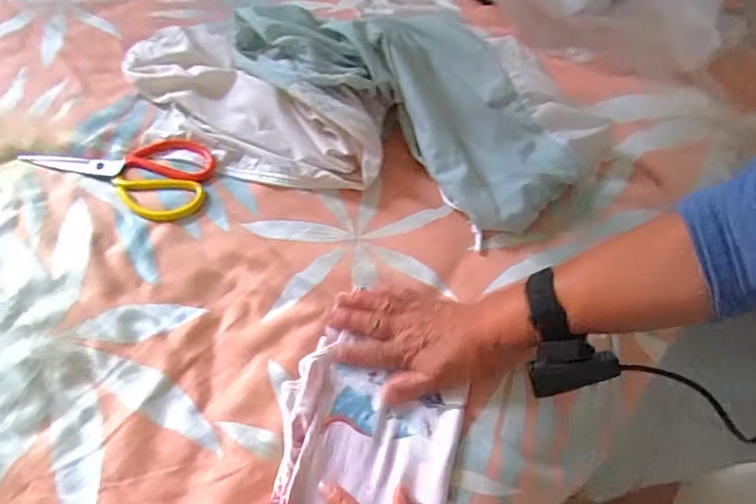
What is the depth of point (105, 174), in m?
0.59
